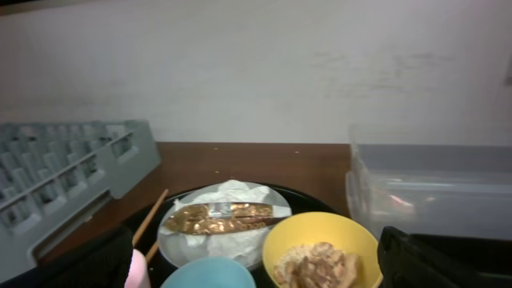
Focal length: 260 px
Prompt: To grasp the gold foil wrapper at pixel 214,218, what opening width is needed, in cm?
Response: 4.0

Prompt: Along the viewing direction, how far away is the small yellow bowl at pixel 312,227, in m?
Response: 0.313

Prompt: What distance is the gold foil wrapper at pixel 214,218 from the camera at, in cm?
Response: 34.7

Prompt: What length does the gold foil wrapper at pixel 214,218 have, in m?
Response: 0.144

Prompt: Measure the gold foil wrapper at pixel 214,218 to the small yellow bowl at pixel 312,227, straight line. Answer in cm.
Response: 12.8

